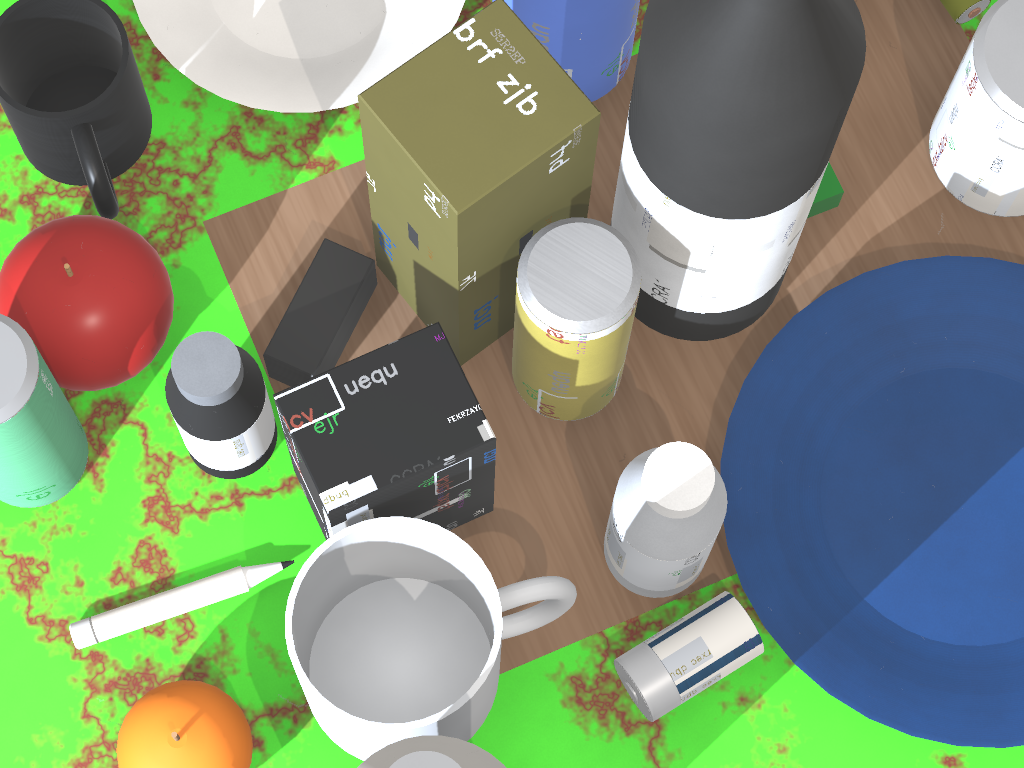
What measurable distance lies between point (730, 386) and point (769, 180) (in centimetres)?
19.5

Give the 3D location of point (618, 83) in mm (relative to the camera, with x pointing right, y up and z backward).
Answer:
(54, 152, -1106)

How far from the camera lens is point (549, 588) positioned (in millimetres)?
934

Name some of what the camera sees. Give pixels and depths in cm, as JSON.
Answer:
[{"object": "marker", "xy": [171, 603], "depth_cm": 100.7}, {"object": "can", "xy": [573, 317], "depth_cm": 92.4}]

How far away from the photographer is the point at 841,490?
1038 millimetres

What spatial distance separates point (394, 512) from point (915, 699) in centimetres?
25.3

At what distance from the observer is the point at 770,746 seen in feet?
3.293

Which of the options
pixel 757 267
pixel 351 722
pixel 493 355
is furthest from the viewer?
pixel 493 355

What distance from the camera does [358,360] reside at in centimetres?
93.0

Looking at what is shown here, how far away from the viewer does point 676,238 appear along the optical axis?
0.951 m

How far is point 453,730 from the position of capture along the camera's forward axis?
0.943 meters

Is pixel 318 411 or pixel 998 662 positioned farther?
pixel 998 662

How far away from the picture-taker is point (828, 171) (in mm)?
1073

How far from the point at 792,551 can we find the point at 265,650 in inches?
9.81

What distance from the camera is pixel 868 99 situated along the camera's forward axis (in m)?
1.106

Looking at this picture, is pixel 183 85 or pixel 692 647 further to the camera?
pixel 183 85

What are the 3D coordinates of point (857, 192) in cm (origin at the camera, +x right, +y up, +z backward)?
(17.2, 9.5, -109.0)

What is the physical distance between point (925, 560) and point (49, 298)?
0.422 meters
